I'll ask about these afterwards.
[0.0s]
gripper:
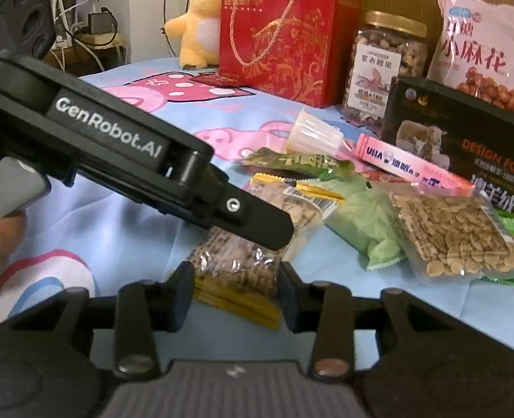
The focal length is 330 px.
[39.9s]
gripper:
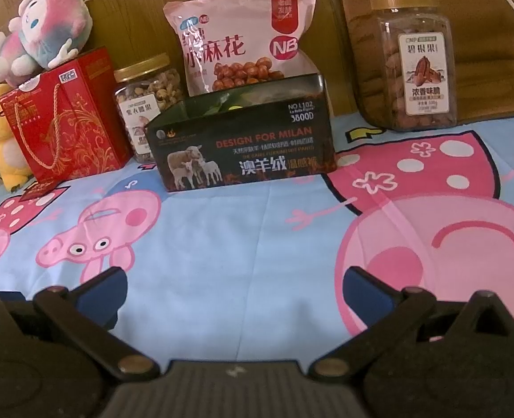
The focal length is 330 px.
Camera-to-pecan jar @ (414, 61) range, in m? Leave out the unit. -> 0.314
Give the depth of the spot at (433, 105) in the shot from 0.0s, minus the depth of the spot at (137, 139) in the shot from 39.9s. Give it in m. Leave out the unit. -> -0.216
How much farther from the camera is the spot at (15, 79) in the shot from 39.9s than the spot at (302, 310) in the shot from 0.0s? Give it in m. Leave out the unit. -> 0.334
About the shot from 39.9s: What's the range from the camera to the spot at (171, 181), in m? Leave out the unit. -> 0.369
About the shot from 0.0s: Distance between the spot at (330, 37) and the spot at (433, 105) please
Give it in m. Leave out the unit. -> 0.201
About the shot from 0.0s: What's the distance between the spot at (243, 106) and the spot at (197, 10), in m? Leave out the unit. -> 0.266
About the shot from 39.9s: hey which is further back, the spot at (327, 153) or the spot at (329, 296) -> spot at (327, 153)
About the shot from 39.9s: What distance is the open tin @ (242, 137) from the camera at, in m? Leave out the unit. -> 0.325
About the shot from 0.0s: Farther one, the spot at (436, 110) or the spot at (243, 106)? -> spot at (243, 106)
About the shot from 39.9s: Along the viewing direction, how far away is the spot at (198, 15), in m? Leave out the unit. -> 0.419
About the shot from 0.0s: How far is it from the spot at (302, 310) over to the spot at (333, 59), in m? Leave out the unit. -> 0.410
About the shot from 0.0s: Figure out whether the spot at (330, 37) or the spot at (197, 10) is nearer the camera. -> spot at (330, 37)
